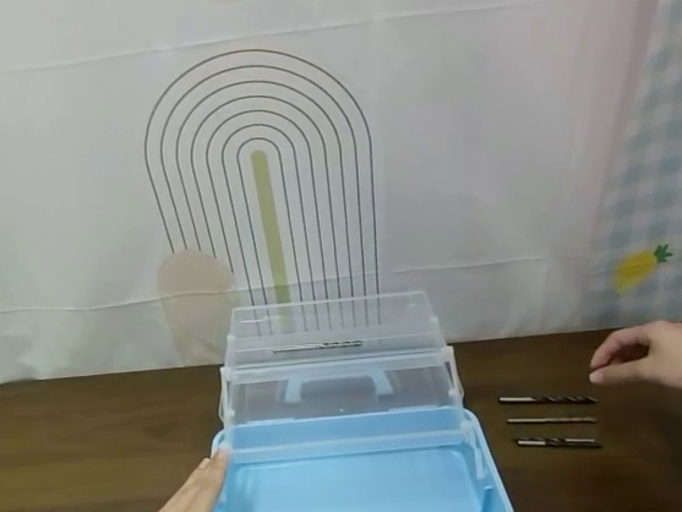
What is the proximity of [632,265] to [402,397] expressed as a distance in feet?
1.106

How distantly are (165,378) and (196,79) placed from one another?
429 millimetres

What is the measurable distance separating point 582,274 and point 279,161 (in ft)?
1.328

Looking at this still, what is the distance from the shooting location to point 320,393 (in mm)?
715

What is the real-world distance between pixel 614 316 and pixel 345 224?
38.8 centimetres

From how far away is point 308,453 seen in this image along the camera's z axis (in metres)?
0.608

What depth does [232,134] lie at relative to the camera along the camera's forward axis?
624 mm

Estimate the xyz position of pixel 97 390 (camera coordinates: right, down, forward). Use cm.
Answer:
(-32.4, 19.8, 74.5)

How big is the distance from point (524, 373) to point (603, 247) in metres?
0.193

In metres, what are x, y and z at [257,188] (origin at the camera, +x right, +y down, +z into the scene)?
(-0.094, -0.082, 0.656)

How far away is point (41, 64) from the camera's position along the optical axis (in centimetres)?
55.4

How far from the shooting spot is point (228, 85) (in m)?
0.597

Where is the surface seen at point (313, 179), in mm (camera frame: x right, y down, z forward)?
(-31, -93, 658)

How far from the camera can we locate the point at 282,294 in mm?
730

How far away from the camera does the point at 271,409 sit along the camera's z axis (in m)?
0.693

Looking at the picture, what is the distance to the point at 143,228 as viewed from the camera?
0.662 meters

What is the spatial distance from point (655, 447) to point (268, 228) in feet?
1.616

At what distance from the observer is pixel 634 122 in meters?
0.613
